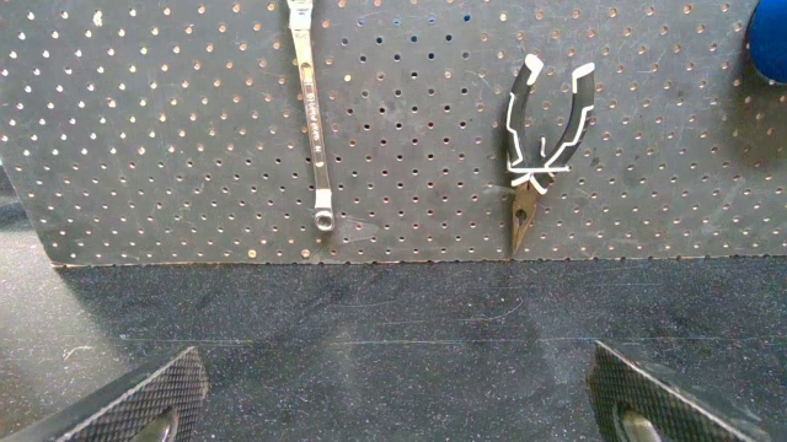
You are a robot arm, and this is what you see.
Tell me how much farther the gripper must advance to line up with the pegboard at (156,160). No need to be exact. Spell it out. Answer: ten inches
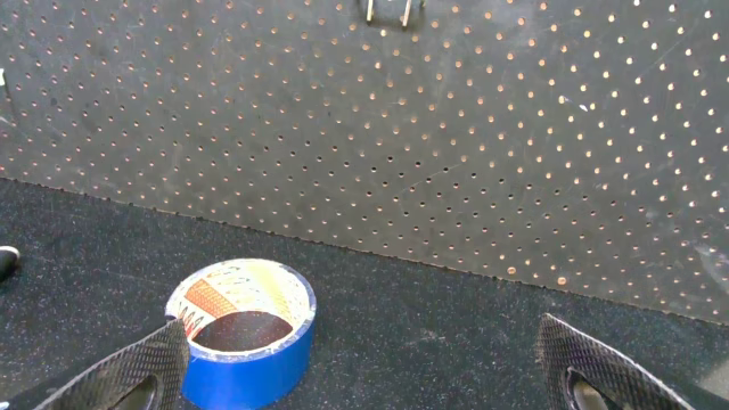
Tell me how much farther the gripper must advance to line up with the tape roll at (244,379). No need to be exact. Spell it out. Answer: three inches
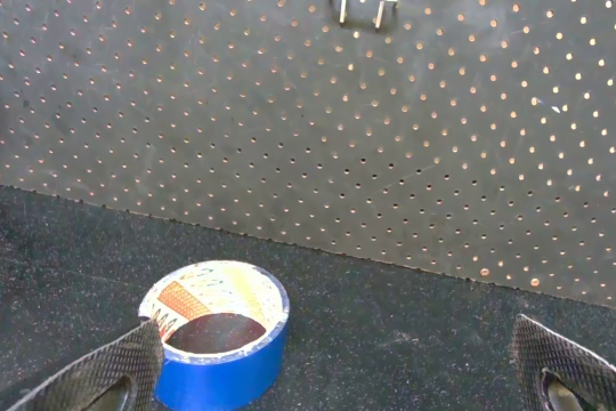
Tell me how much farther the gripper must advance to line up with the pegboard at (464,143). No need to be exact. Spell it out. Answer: nine inches
